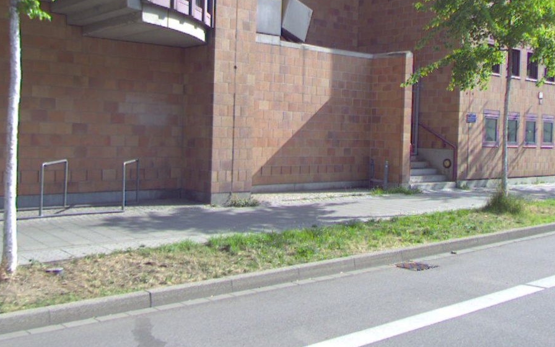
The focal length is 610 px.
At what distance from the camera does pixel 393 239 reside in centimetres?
913

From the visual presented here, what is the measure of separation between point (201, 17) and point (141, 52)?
5.14 feet

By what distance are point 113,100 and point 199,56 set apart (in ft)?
6.13

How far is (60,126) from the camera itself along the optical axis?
33.9ft

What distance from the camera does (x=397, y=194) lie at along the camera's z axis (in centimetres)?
1450

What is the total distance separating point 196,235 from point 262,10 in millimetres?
6496

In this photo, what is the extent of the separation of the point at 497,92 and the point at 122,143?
38.4ft

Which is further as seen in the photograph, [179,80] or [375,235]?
[179,80]

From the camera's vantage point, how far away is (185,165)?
39.5ft

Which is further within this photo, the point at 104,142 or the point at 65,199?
the point at 104,142

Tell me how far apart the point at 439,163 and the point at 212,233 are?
10613 mm

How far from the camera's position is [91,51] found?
10.6 meters

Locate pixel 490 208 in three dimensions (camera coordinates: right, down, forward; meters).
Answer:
(4.13, 0.65, 12.54)

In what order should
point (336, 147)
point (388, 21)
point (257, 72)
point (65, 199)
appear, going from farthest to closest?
point (388, 21)
point (336, 147)
point (257, 72)
point (65, 199)

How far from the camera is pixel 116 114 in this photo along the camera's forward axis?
1103 cm

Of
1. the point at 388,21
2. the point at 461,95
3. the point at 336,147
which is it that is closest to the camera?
the point at 336,147

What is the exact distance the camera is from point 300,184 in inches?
568

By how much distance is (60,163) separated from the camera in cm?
1037

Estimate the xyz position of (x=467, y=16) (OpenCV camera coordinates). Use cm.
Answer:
(412, -330, 1365)

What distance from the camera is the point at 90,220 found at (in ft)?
29.5

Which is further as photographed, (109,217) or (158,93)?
(158,93)

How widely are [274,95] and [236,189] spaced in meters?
2.81

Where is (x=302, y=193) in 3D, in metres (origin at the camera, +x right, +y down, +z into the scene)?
(0.54, 0.41, 13.80)
